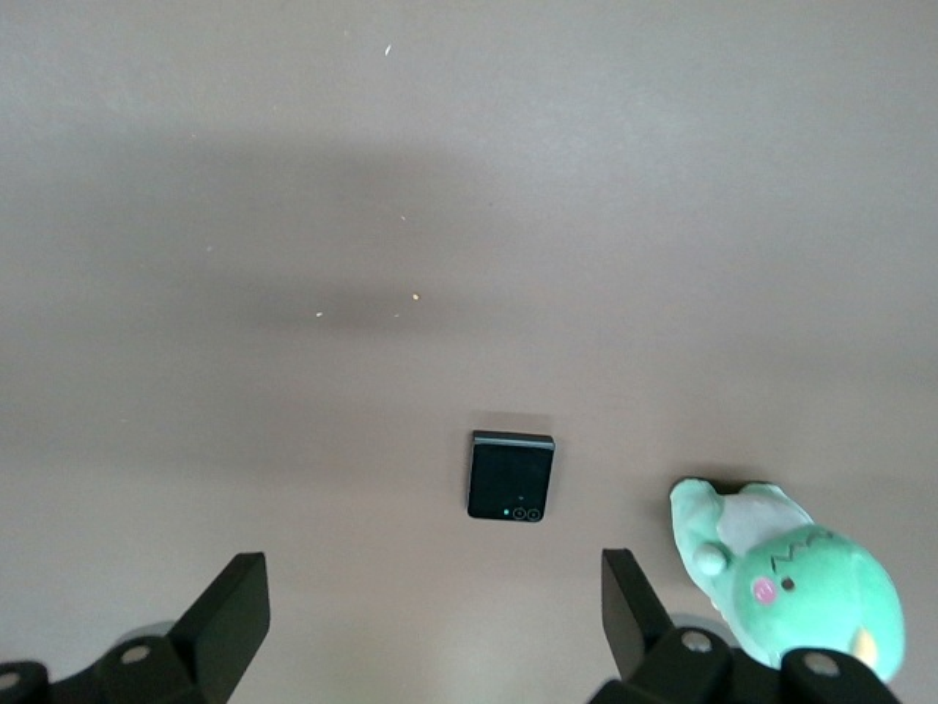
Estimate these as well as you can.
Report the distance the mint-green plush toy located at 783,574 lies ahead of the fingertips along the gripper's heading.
7.9 in

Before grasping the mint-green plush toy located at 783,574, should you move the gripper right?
yes

